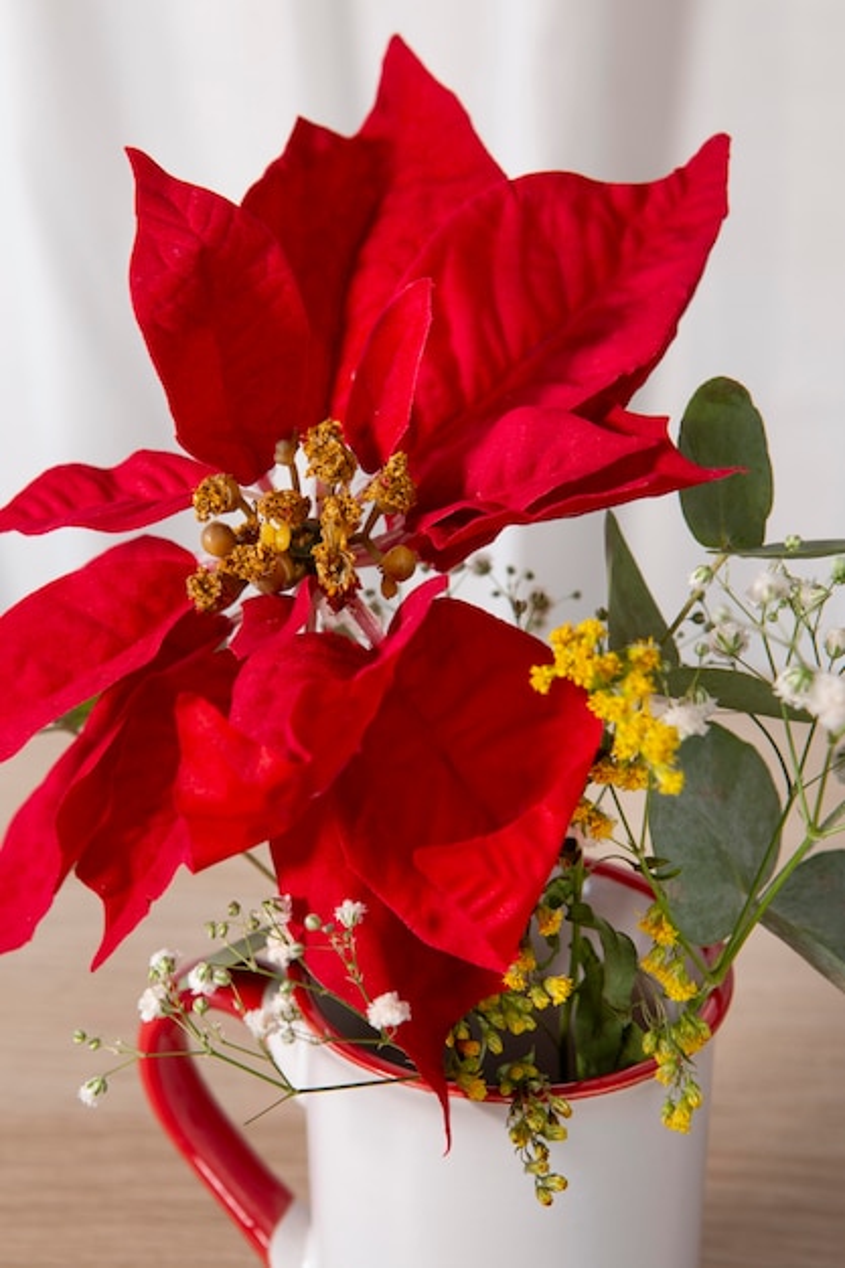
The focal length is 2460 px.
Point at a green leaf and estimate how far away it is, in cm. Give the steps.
Pixel: (716, 833)
Endpoints: (704, 944), (728, 732)
Apparent span = √((728 - 704)² + (944 - 732)²) = 213 px
True span ≈ 3.6 cm
Depth = focal length · true span / apparent span = 2460 · 3.6 / 213 = 41.6 cm
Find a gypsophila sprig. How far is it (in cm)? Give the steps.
Pixel: (276, 1001)
Endpoints: (78, 1042), (353, 961)
Apparent span = √((353 - 78)² + (1042 - 961)²) = 287 px
True span ≈ 5.1 cm
Depth = focal length · true span / apparent span = 2460 · 5.1 / 287 = 43.7 cm
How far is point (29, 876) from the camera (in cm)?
38.5
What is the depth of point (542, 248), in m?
0.405
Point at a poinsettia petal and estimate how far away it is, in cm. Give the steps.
Pixel: (552, 349)
Endpoints: (442, 564), (714, 138)
Apparent span = √((714 - 442)² + (564 - 138)²) = 505 px
True span ≈ 8.3 cm
Depth = focal length · true span / apparent span = 2460 · 8.3 / 505 = 40.4 cm
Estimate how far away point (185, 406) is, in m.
0.403
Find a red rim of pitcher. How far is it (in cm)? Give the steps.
Pixel: (562, 1090)
Endpoints: (327, 1046), (732, 993)
Apparent span = √((732 - 327)² + (1046 - 993)²) = 408 px
True span ≈ 7.1 cm
Depth = focal length · true span / apparent span = 2460 · 7.1 / 408 = 42.8 cm
